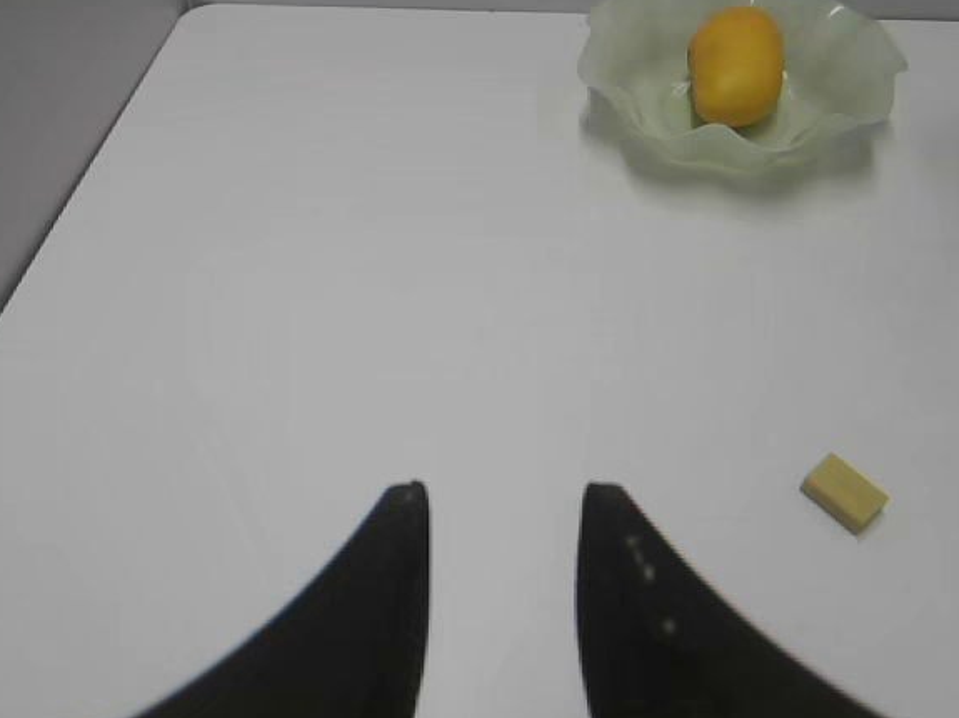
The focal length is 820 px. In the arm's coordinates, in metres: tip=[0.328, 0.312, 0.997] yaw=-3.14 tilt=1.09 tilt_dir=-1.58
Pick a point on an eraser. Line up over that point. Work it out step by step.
Eraser: at (838, 487)
Going straight down, the gripper lands: below the image
Gap right in the image ≈ 0.166 m
Gap up in the image ≈ 0.145 m
Image right, in the arm's axes = (cos(yaw), sin(yaw)) = (cos(-3.14), sin(-3.14)) = (-1.000, -0.002)
Image up, in the arm's axes = (-sin(yaw), cos(yaw)) = (0.002, -1.000)
Move = gap right · image right + gap up · image up = 0.166 · (-1.000, -0.002) + 0.145 · (0.002, -1.000) = (-0.166, -0.145) m
Target = tip + move = (0.328, 0.312) + (-0.166, -0.145) = (0.162, 0.167) m
Length of the move = √((-0.166)² + (-0.145)²) = 0.220 m
Lined up before the move (within 0.02 m)? 0.220 ≥ 0.02, so no
